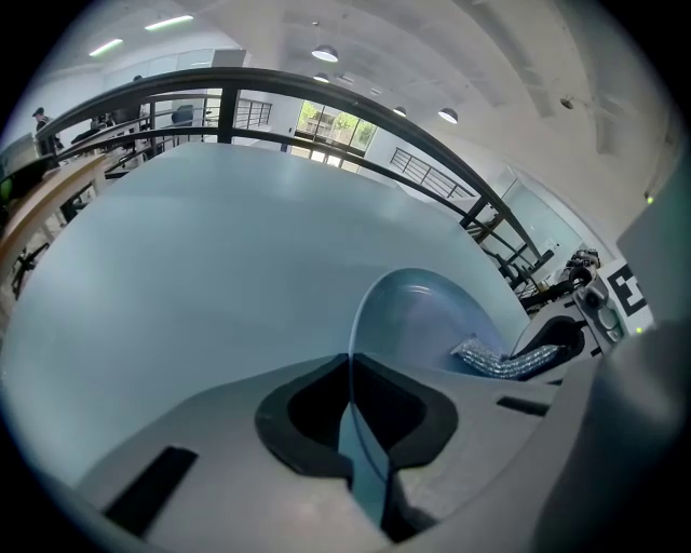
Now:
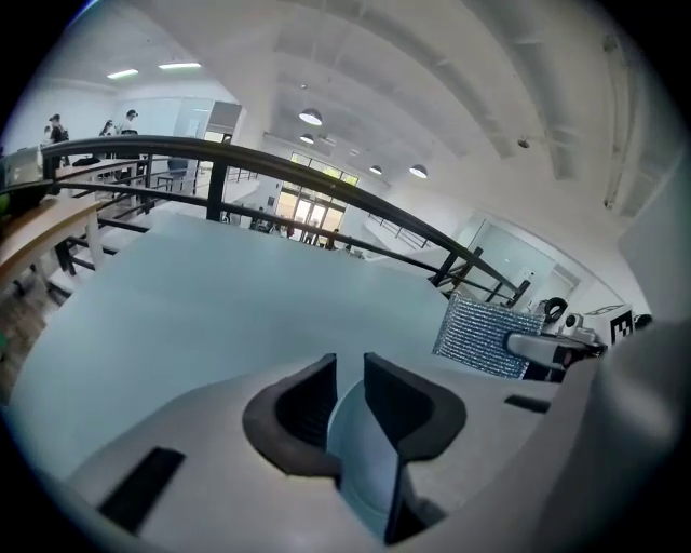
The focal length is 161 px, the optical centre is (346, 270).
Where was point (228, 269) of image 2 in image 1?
[241, 176]
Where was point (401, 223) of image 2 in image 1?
[432, 152]
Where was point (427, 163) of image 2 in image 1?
[457, 108]
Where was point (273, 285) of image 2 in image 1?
[293, 191]
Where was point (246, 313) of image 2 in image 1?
[261, 211]
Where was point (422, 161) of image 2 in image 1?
[453, 105]
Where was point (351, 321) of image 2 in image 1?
[382, 233]
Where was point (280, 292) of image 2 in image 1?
[301, 196]
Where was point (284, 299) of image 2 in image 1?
[306, 203]
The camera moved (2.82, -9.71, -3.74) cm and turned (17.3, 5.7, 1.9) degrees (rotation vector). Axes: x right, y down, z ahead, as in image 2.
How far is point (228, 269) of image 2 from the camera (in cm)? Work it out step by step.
In image 1: (241, 176)
Lens distortion: too large to triangulate
Estimated depth ≈ 33.0 cm
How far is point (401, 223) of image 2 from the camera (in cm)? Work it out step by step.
In image 1: (432, 152)
Lens distortion: too large to triangulate
Estimated depth ≈ 81.5 cm
